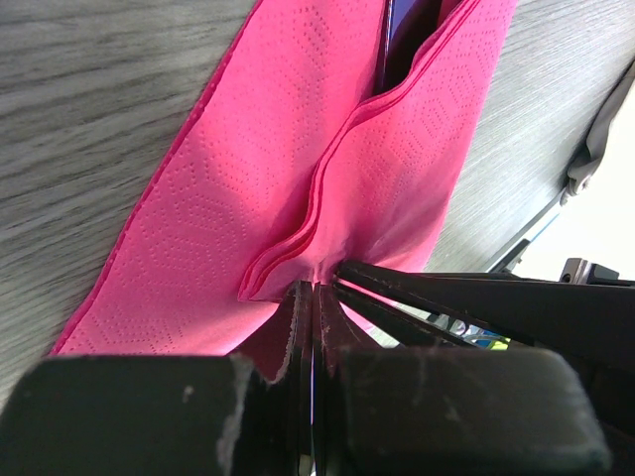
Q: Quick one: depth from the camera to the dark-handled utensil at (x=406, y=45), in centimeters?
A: It's roughly 10.7 cm from the lens.
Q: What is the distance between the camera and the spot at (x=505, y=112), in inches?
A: Around 8.2 in.
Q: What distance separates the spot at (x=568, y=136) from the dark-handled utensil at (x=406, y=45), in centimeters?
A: About 33.7 cm.
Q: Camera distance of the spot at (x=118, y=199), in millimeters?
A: It's about 77 mm away.
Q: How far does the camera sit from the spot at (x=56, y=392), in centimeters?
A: Close to 3.2 cm.
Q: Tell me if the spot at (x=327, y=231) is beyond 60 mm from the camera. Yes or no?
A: Yes.
